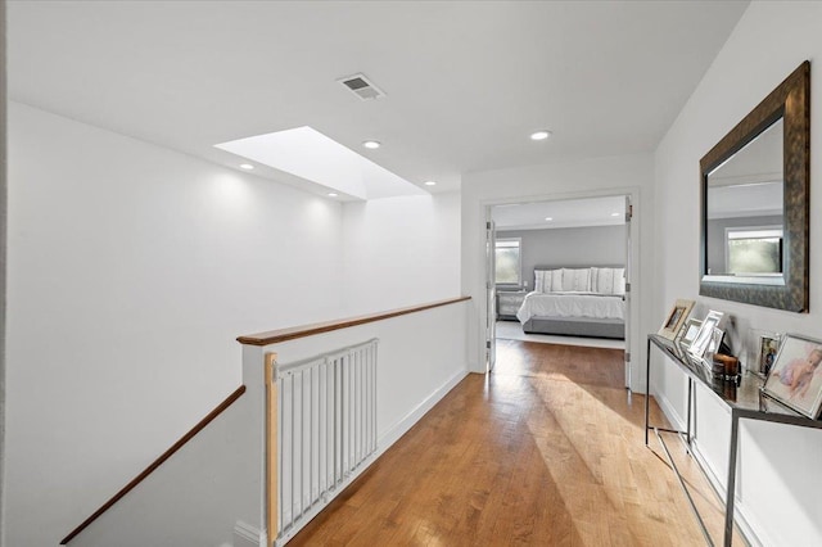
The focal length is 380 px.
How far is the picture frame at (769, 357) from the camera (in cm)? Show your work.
Edges: (766, 335), (766, 376)
Actual size ≈ 16.7 cm
Apparent size = 376 - 335 = 41 px
Distance = focal length × actual size / apparent size = 380 × 16.7 / 41 = 154.8 cm
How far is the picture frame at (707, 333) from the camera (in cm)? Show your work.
Edges: (721, 311), (697, 361)
Actual size ≈ 28.4 cm
Apparent size = √((721 - 697)² + (361 - 311)²) = 55 px
Distance = focal length × actual size / apparent size = 380 × 28.4 / 55 = 196.2 cm
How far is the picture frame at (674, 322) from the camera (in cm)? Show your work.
Edges: (687, 299), (665, 338)
Actual size ≈ 29.3 cm
Apparent size = √((687 - 665)² + (338 - 299)²) = 45 px
Distance = focal length × actual size / apparent size = 380 × 29.3 / 45 = 247.4 cm
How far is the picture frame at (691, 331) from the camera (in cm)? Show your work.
Edges: (696, 318), (684, 346)
Actual size ≈ 17.9 cm
Apparent size = √((696 - 684)² + (346 - 318)²) = 30 px
Distance = focal length × actual size / apparent size = 380 × 17.9 / 30 = 226.7 cm
